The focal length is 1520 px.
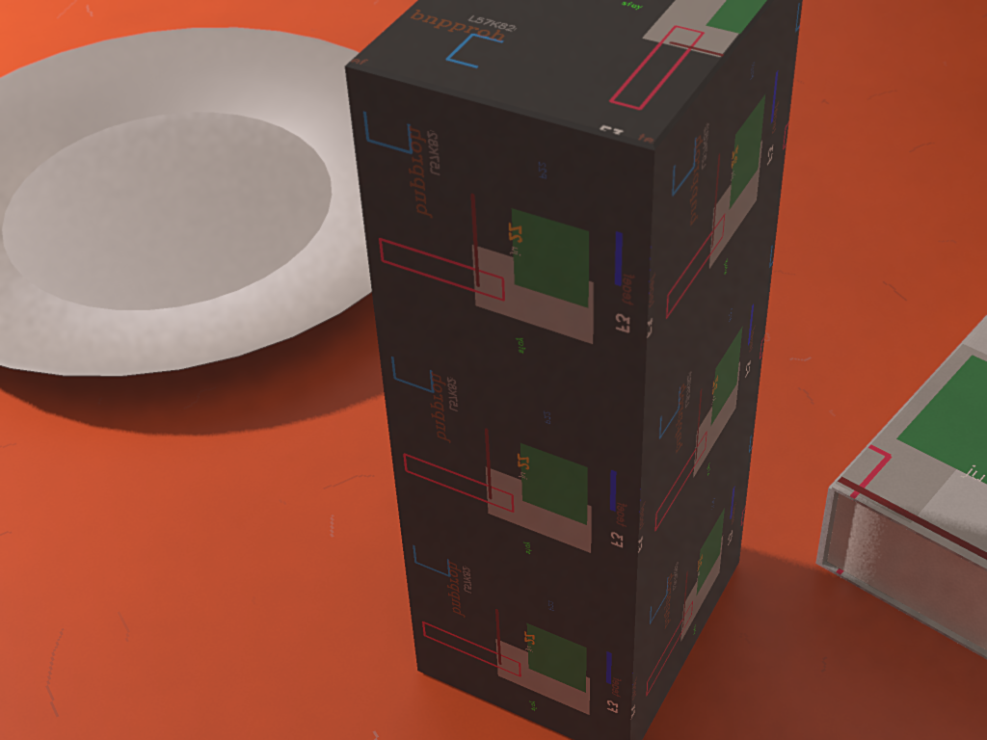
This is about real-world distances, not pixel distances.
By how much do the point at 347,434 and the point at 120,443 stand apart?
2.96 inches

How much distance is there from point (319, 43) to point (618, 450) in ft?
1.230

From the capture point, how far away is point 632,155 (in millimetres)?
275

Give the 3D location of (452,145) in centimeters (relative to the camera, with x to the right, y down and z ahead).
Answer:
(-0.8, -4.4, 29.5)

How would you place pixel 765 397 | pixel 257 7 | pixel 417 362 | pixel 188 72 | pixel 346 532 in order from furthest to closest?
1. pixel 257 7
2. pixel 188 72
3. pixel 765 397
4. pixel 346 532
5. pixel 417 362

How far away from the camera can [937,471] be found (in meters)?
0.434

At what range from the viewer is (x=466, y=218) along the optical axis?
1.004ft

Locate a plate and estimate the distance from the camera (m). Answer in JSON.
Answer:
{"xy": [175, 200], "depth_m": 0.595}

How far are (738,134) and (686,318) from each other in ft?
0.131

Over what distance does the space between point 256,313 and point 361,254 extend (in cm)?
4.6

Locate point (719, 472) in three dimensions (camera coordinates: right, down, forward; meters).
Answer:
(0.059, 0.027, 0.396)

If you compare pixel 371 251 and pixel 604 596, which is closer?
pixel 371 251

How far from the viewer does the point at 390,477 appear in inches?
19.20

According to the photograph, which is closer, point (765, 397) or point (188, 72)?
point (765, 397)

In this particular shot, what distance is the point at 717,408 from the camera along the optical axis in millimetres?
372

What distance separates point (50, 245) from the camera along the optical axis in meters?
0.577

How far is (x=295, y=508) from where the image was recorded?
1.573 ft

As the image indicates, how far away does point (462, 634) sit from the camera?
40.7 centimetres
